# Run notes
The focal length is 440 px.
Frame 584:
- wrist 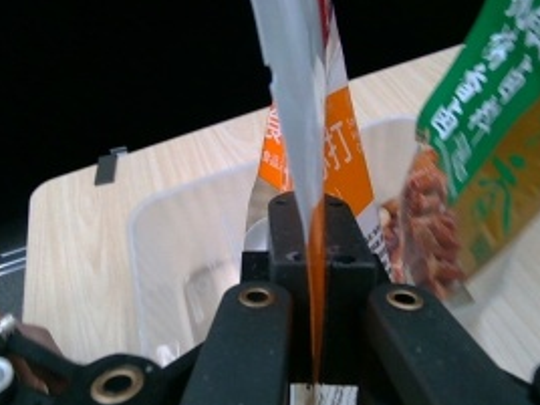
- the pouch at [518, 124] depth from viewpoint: 8.6 in
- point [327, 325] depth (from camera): 3.1 in
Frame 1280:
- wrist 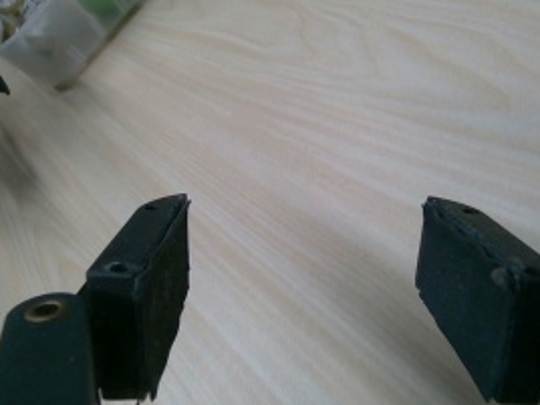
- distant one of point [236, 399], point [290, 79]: point [290, 79]
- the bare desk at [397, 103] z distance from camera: 7.1 in
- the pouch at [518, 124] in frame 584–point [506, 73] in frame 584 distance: 1.5 in
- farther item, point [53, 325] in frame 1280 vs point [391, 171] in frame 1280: point [391, 171] in frame 1280
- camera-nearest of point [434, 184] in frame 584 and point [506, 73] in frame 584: point [506, 73] in frame 584
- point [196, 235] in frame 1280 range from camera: 7.8 in
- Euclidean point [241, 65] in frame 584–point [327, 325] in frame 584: 36.0 in
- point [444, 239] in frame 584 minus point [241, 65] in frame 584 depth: -26.4 in
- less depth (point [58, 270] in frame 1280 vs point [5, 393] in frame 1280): point [5, 393] in frame 1280
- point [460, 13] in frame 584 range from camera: 45.0 in
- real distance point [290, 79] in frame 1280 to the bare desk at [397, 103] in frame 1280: 2.3 in
